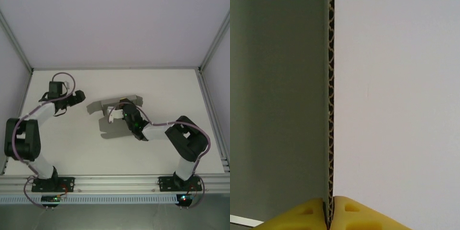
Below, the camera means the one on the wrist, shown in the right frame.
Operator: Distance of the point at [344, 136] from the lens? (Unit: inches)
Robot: Approximately 18.3 in.
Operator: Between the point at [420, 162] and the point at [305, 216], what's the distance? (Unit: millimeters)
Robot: Approximately 411 mm.
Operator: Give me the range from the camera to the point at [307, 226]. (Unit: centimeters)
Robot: Approximately 6.9 cm.
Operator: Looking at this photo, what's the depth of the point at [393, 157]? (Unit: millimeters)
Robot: Approximately 453 mm.
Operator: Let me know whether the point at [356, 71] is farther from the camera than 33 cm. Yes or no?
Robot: Yes.
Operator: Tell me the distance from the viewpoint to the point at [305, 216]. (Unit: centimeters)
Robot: Approximately 7.4 cm.
